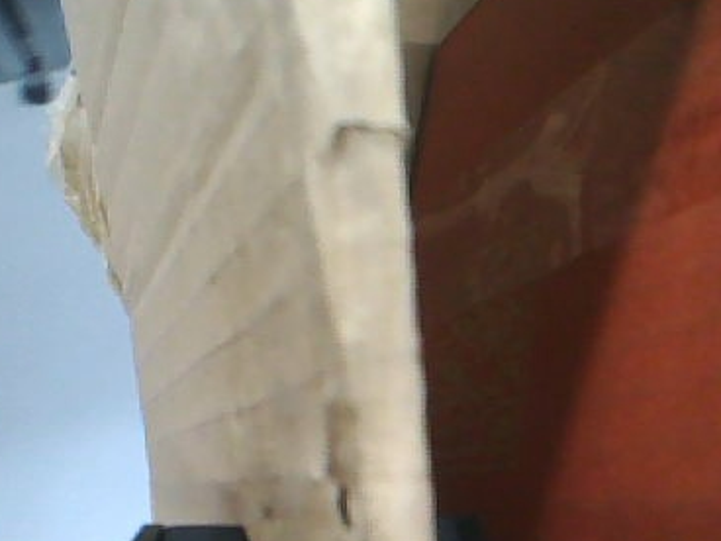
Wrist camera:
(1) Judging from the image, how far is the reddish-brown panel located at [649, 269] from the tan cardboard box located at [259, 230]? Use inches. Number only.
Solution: 4.1
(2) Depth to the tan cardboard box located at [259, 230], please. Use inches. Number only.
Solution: 3.8
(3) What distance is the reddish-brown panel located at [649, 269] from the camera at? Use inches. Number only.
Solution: 7.1
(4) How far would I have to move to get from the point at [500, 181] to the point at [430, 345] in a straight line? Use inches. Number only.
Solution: 2.2
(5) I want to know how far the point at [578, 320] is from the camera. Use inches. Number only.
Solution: 8.1
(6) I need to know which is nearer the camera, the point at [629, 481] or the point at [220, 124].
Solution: point at [220, 124]
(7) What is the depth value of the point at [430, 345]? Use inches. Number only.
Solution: 11.1
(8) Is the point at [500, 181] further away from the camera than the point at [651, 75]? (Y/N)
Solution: Y
